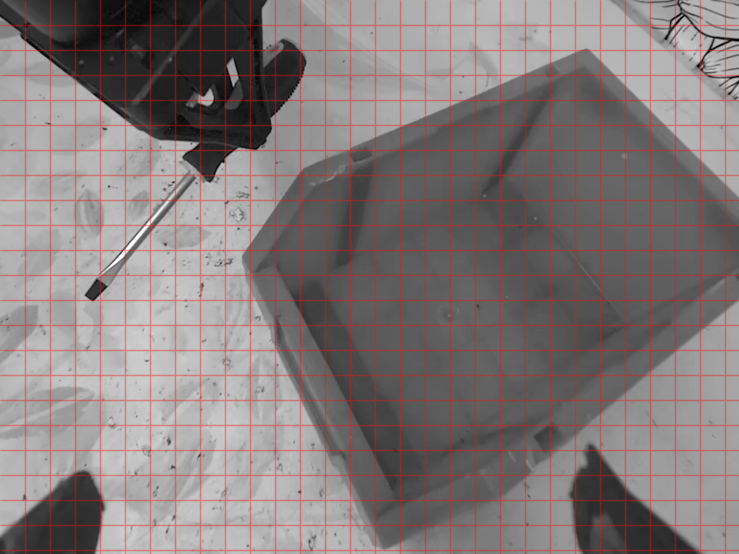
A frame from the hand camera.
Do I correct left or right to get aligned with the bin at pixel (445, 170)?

Right.

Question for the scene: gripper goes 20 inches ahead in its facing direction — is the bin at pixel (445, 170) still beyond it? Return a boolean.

False

